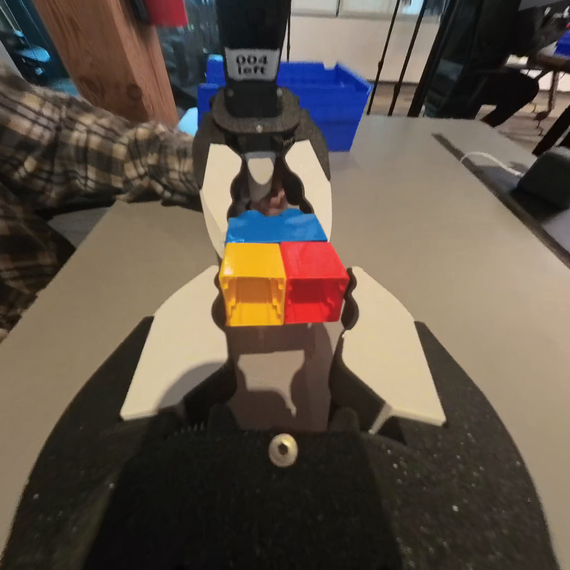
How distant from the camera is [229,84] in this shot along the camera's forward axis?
197 millimetres

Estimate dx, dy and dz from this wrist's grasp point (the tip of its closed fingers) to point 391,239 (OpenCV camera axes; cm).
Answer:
(13.7, -4.9, 16.4)

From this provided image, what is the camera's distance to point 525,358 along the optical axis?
0.688 feet

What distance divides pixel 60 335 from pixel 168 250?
0.12m

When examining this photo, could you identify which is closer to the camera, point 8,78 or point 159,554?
point 159,554

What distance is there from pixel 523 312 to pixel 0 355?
1.558 feet

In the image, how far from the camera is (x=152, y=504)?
4.2cm

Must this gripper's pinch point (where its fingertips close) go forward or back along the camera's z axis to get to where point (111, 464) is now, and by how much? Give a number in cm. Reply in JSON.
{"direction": "back", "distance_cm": 9.4}

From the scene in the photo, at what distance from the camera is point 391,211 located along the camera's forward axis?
349 millimetres

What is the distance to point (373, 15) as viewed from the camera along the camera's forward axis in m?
3.53

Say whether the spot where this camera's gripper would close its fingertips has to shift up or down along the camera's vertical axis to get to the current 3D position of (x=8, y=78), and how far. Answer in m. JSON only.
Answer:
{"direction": "up", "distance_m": 0.213}

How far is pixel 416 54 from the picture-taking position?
12.331 ft

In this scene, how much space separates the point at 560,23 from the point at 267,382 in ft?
9.41

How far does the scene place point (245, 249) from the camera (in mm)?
129

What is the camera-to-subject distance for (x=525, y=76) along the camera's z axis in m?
1.66

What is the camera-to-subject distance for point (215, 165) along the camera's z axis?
7.29 inches

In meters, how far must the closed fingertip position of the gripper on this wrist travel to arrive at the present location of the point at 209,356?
0.08

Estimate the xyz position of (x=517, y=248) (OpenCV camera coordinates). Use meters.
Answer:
(0.298, -0.047, 0.306)

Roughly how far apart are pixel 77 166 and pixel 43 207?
80 millimetres

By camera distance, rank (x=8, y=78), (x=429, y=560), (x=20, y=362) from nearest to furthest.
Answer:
(x=429, y=560), (x=20, y=362), (x=8, y=78)

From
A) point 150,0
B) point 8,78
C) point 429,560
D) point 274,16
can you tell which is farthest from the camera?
point 150,0

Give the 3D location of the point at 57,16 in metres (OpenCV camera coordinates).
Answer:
(-0.478, -0.564, 0.503)

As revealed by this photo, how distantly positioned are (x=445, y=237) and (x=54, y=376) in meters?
0.43

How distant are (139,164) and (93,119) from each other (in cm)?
7.2

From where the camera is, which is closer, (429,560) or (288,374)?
(429,560)

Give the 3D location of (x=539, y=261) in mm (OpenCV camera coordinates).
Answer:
(309, -28, 290)

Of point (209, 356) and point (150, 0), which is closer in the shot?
point (209, 356)
